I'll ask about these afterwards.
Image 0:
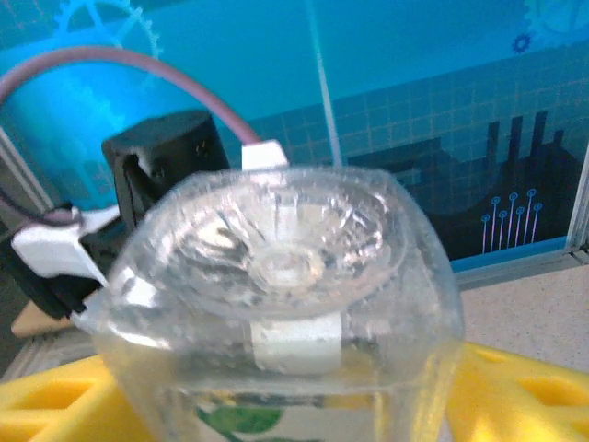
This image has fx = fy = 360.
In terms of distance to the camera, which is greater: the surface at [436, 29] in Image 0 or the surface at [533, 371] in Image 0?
the surface at [436, 29] in Image 0
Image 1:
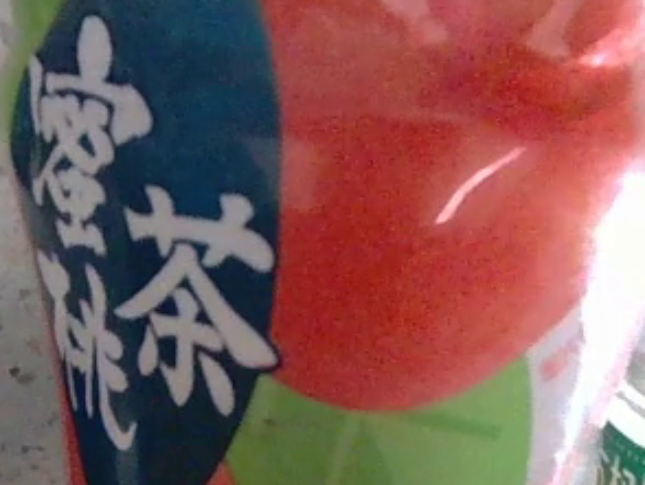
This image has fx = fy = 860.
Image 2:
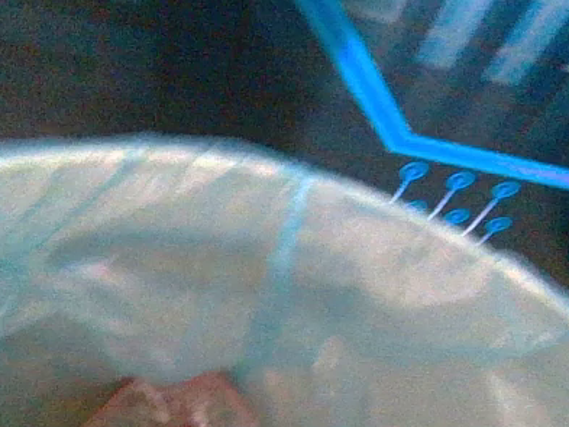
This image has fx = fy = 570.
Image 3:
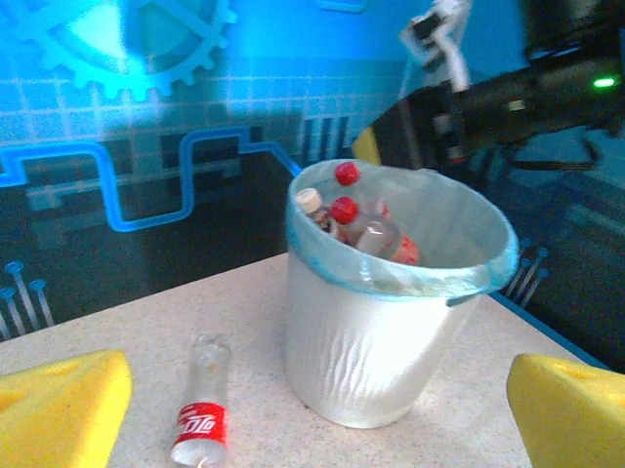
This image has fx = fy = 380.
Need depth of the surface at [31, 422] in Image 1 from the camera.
4.9 inches
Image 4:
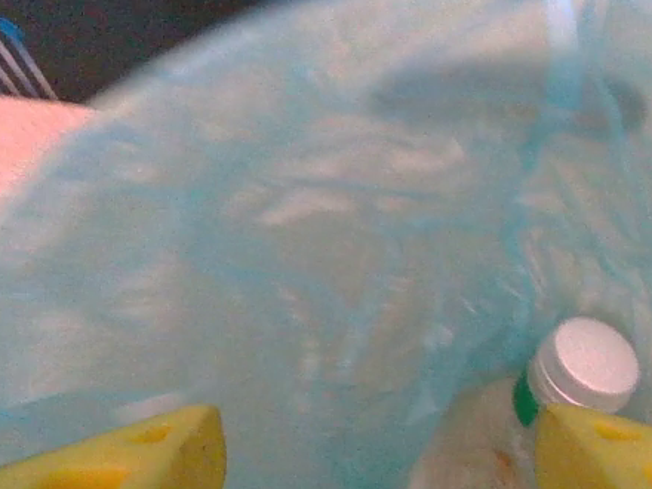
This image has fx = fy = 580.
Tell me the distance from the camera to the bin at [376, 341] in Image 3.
16.0 inches
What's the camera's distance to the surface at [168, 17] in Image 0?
20.8 inches
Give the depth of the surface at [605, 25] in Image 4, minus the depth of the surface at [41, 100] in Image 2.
-8.3 inches
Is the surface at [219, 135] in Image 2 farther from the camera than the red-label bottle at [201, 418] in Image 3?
no
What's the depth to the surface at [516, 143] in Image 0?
26.4 inches
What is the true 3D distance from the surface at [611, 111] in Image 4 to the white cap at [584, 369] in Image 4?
4.3 inches
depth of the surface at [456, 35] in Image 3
30.5 inches
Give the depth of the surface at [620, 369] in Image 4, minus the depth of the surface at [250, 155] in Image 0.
3.0 inches
